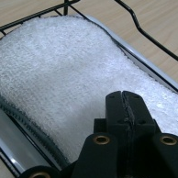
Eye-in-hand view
Give me the range from the camera to the spot at (109, 68).
=> 12.5cm
Please determine how far apart the spot at (21, 82) and the spot at (22, 14) are.
=> 13.9cm
Please report the distance between the lens and the spot at (139, 74).
=> 12.6cm
Let me know whether the spot at (22, 14) is farther from the camera than 10cm. Write 1 for yes and 0 for no.
=> 1
